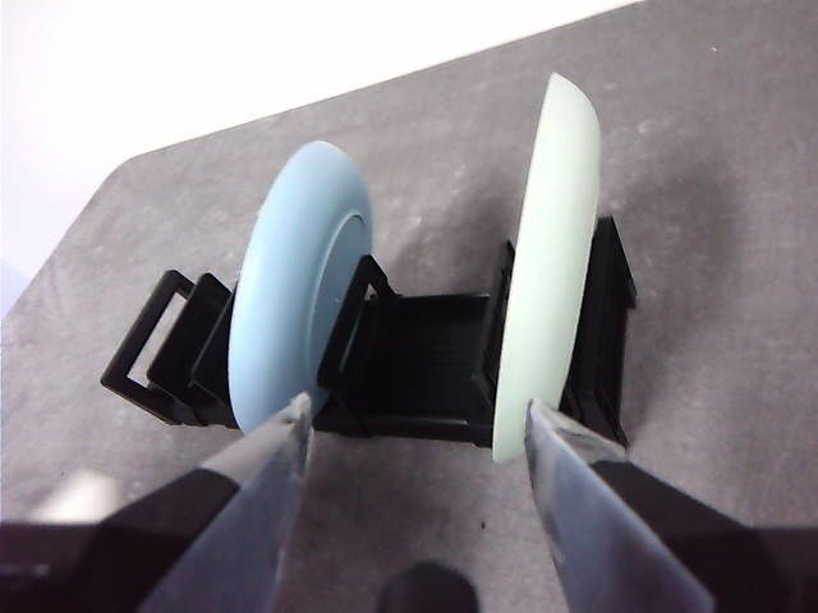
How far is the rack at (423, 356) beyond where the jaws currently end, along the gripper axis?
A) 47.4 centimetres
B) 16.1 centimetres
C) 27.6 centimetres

C

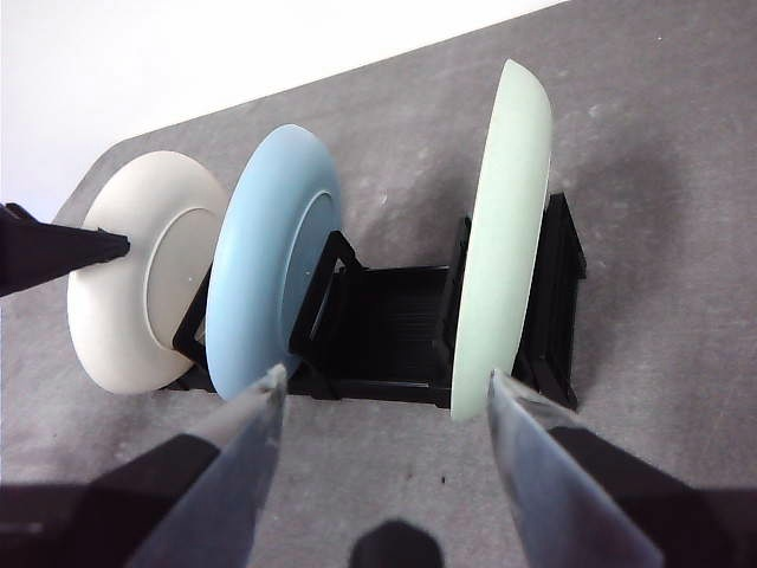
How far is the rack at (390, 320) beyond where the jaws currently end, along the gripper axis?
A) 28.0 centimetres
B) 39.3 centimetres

A

